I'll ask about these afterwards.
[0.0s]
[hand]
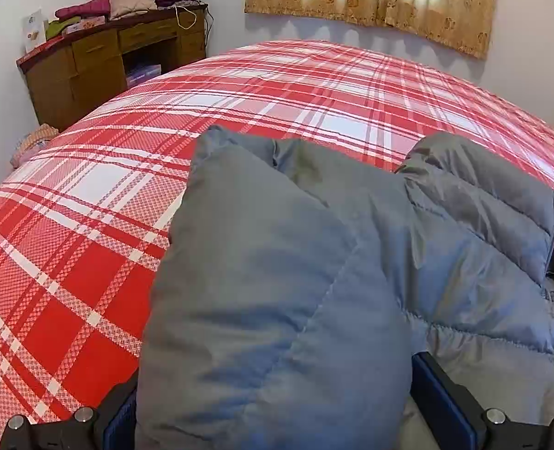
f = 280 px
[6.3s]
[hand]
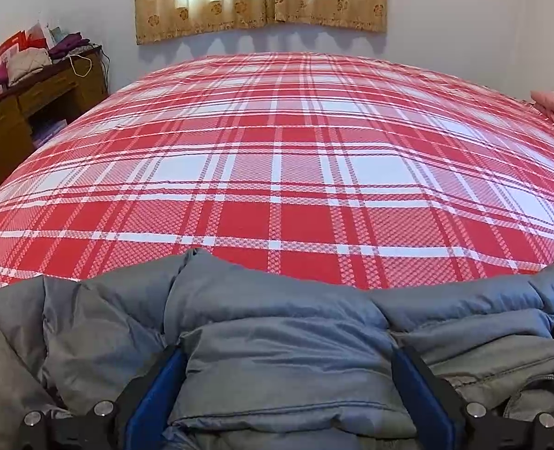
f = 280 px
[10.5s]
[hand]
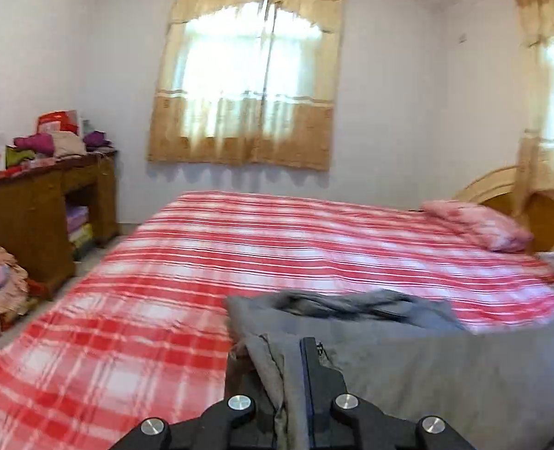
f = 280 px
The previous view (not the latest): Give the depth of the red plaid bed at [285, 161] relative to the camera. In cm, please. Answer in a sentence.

The camera depth at the red plaid bed at [285, 161] is 21.6 cm.

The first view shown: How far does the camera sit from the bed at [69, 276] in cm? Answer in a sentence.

The camera depth at the bed at [69, 276] is 12.1 cm.

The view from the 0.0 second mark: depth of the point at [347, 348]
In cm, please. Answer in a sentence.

Relative to the camera, the point at [347, 348] sits at a depth of 7.1 cm.

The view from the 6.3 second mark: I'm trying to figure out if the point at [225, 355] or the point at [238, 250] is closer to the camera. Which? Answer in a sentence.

Measured from the camera, the closer of the point at [225, 355] and the point at [238, 250] is the point at [225, 355].

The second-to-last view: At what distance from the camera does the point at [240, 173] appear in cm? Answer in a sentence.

The camera sees the point at [240, 173] at a depth of 20.6 cm.

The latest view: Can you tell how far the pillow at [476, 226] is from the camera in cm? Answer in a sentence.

Measured from the camera, the pillow at [476, 226] is 107.7 cm away.

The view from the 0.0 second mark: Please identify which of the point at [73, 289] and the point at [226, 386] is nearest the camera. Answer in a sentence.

Of the point at [226, 386] and the point at [73, 289], the one nearer the lens is the point at [226, 386].

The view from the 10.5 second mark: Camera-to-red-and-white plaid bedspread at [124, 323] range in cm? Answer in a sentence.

Judging by eye, the red-and-white plaid bedspread at [124, 323] is 38.0 cm from the camera.

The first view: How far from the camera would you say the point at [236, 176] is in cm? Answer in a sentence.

The point at [236, 176] has a depth from the camera of 9.8 cm.

